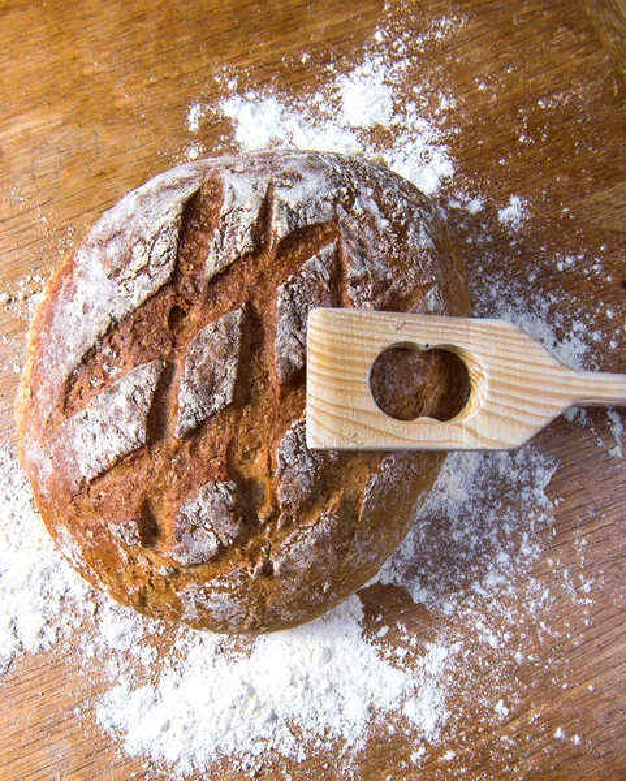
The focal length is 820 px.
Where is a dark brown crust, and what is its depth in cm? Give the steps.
Position in the image: (259, 406)
Edge pixels: (162, 617), (322, 156)
Apparent span = sqrt((322 - 162)**2 + (617 - 156)**2) = 488 px
Physical span ~ 23.0 cm
Depth = focal length * physical span / apparent span = 820 * 23.0 / 488 = 38.6 cm
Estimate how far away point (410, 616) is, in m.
0.483
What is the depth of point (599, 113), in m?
0.501
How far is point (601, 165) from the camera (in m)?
0.498
